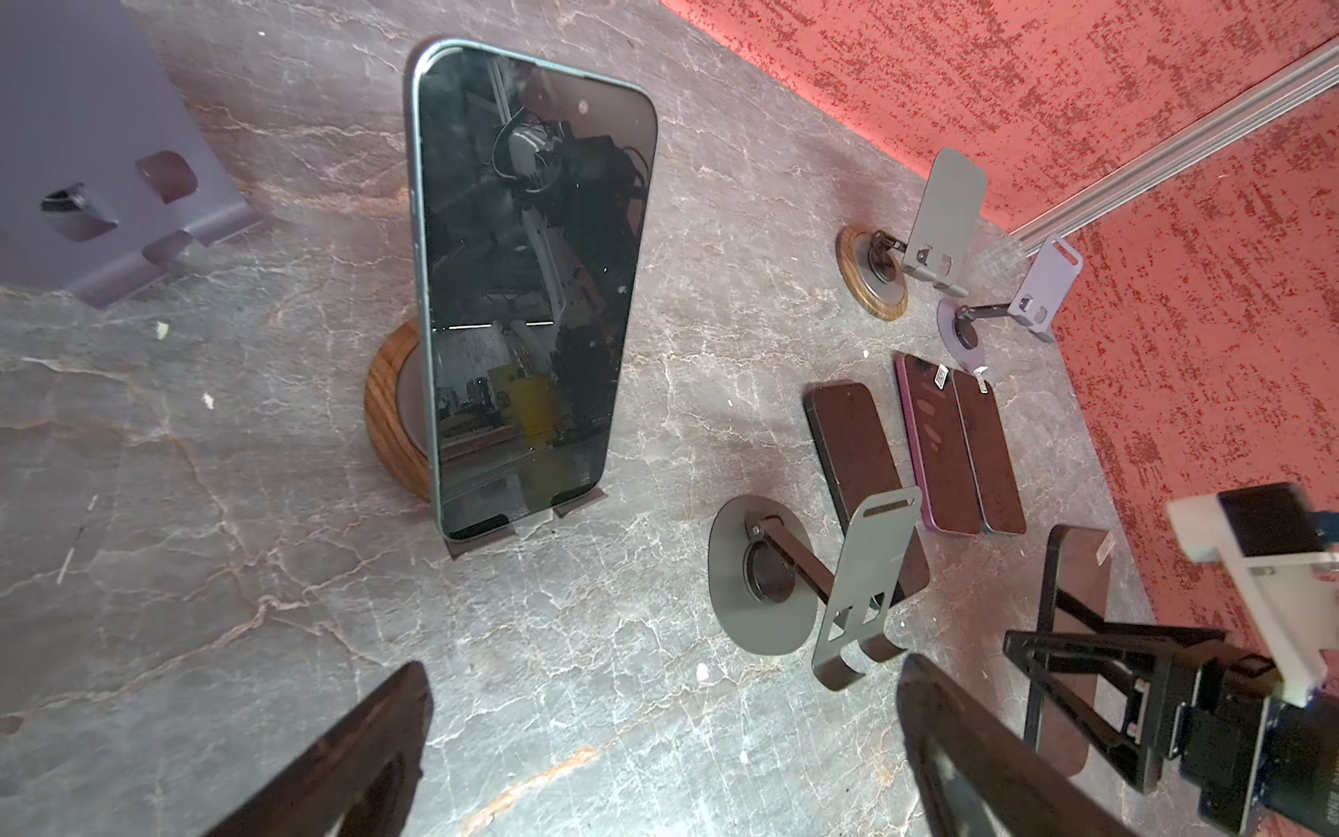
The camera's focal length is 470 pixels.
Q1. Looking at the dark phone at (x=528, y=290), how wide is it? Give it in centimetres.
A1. 7 cm

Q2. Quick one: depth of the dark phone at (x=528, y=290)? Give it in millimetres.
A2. 144 mm

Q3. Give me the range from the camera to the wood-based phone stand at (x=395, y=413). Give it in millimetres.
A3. 193 mm

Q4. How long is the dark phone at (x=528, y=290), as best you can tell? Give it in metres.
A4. 0.15 m

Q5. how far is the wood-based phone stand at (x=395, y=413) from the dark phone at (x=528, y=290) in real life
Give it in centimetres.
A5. 9 cm

